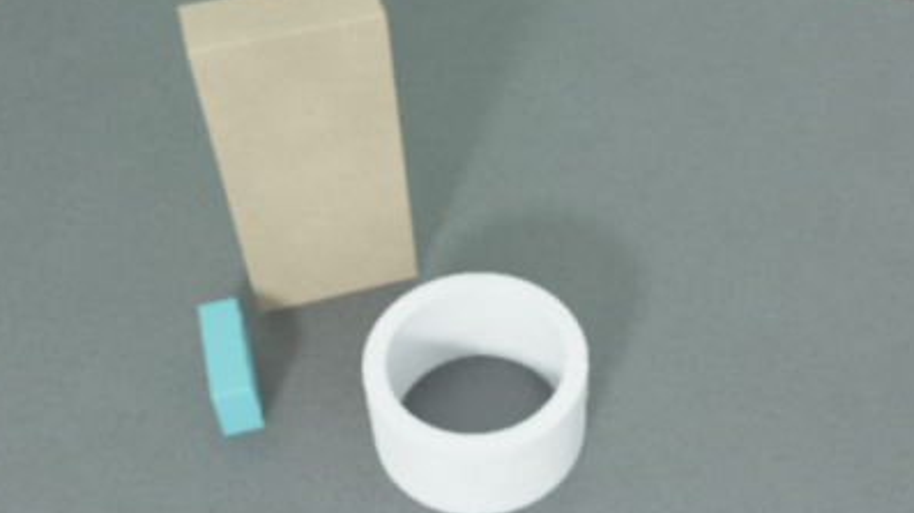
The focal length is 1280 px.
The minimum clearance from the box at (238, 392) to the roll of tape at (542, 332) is 0.050 m.
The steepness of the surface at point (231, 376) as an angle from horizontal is 0 degrees.
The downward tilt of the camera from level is 49 degrees.
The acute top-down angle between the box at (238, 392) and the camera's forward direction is 10 degrees.
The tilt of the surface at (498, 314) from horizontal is 90 degrees.
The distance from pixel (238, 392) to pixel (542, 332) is 0.133 m.
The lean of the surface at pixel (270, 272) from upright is 0 degrees.
